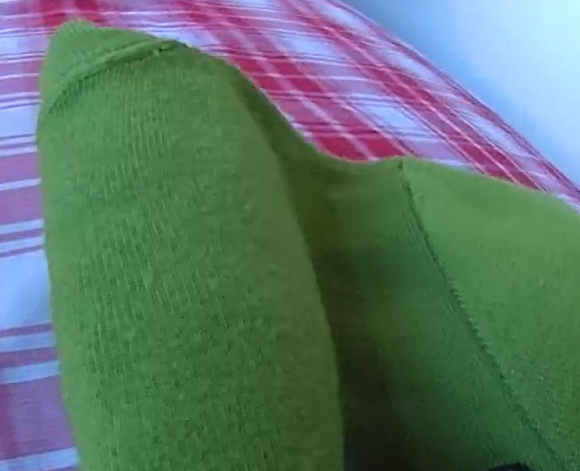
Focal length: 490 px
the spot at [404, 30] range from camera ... 1847 millimeters
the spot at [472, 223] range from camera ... 144 millimeters
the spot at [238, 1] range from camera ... 629 millimeters
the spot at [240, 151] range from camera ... 121 millimeters
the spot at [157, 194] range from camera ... 103 millimeters
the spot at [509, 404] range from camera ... 110 millimeters
